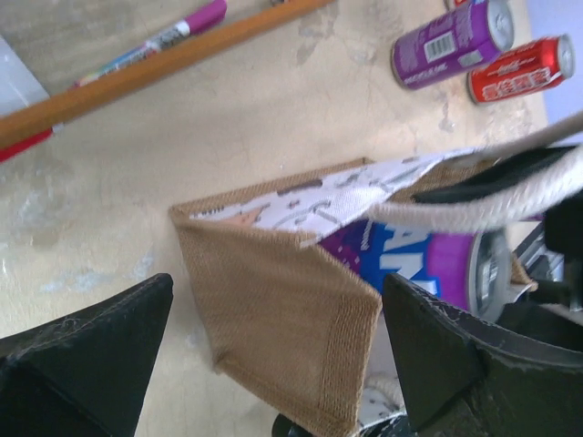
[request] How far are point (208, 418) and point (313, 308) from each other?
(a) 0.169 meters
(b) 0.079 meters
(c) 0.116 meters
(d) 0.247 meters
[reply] a
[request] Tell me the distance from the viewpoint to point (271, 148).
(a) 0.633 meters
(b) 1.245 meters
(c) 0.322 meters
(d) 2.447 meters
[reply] c
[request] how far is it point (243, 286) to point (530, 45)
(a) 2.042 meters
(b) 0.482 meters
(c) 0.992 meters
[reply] b
